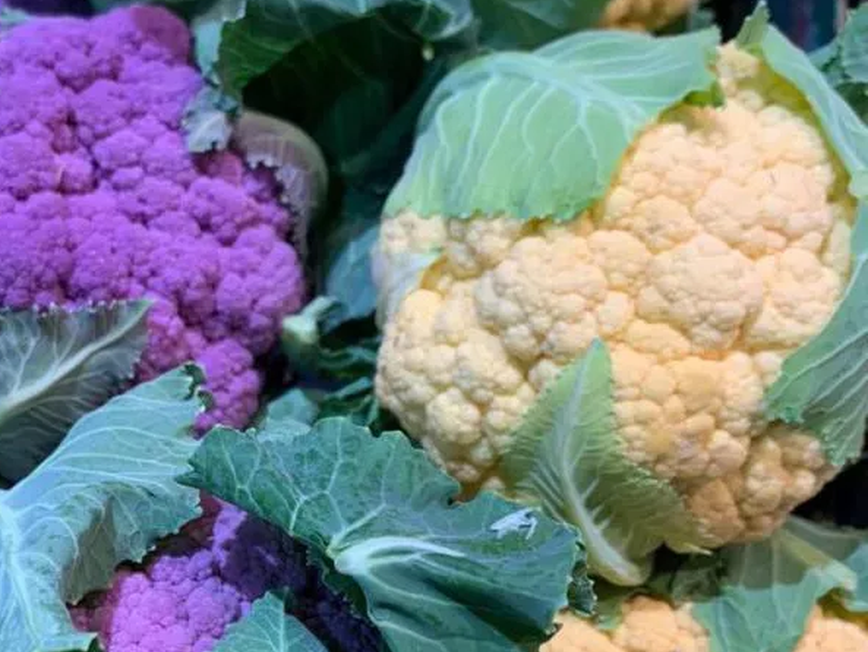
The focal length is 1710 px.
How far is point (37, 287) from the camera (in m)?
0.593
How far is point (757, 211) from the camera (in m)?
0.540
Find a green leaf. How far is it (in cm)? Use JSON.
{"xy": [414, 592], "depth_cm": 49.9}
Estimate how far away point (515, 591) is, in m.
0.483
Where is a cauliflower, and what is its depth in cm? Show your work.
Pixel: (646, 296)
Edge pixels: (391, 410), (852, 213)
Apparent span = √((852 − 391)² + (410 − 213)²) = 501 px
Actual span ≈ 16.1 cm
Distance from the camera = focal length × actual span / apparent span = 1710 × 16.1 / 501 = 55.0 cm
